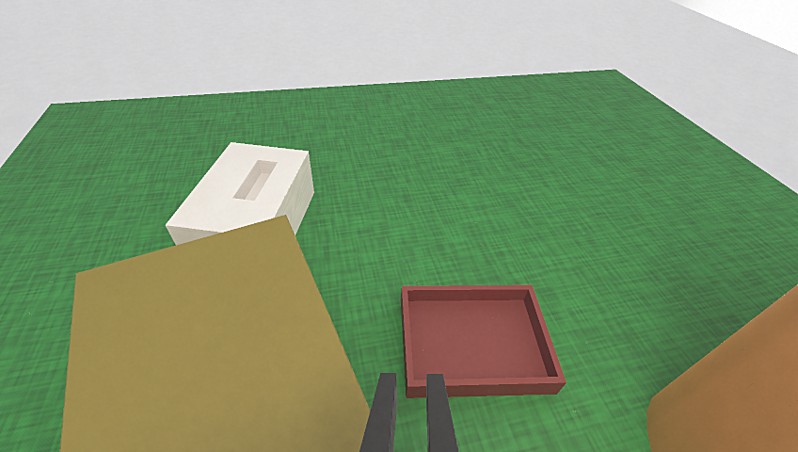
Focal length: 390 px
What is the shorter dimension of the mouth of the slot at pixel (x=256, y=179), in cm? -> 2.1 centimeters
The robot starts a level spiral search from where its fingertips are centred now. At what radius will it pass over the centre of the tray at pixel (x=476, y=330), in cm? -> 12.9 centimeters
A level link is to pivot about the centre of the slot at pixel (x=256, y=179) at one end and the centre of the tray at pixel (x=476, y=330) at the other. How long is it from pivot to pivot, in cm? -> 24.5 centimeters
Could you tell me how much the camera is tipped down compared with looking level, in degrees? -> 45 deg
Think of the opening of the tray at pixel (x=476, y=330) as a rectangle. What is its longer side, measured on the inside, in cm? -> 10.8 centimeters
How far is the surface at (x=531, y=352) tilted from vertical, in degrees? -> 90 deg
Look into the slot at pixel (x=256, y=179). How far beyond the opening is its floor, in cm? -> 1.7 centimeters
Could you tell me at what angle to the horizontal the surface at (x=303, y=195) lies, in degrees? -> 90 deg
